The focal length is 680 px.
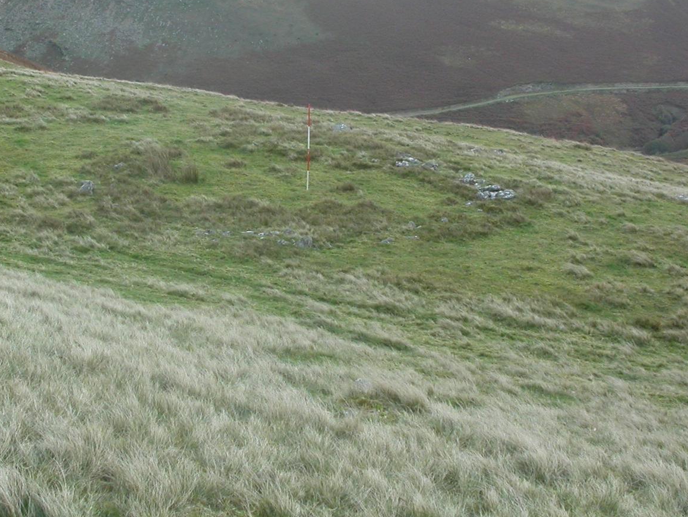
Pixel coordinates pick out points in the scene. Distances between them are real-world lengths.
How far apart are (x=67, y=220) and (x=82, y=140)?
7.01 metres

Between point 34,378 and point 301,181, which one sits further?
point 301,181

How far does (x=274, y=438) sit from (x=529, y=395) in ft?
21.8

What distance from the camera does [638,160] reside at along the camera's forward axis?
40.5 metres

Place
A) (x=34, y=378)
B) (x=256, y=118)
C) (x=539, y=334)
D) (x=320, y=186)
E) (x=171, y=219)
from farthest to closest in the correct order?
(x=256, y=118) > (x=320, y=186) > (x=171, y=219) > (x=539, y=334) > (x=34, y=378)

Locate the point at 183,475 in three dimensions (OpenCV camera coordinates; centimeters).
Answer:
(-123, 163, 524)

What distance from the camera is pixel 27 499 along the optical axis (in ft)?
14.4

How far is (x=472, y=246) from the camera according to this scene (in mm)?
20571

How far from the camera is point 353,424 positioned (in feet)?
25.2

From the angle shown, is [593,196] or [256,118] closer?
[593,196]

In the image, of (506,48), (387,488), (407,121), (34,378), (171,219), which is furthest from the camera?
(506,48)

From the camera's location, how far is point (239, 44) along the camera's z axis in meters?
76.3

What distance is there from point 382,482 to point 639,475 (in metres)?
3.57

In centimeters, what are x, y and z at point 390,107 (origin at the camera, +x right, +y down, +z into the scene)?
(453, -1511, 6779)

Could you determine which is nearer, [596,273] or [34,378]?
[34,378]

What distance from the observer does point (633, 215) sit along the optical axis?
24368mm

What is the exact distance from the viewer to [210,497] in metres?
5.13

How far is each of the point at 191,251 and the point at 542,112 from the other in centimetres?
5798

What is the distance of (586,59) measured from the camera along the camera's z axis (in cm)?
7925

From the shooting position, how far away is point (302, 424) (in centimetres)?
739

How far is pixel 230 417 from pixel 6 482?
9.83ft

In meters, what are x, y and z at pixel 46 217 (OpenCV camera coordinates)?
(-8.17, -1.11, 17.91)

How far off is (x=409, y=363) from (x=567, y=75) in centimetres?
7075
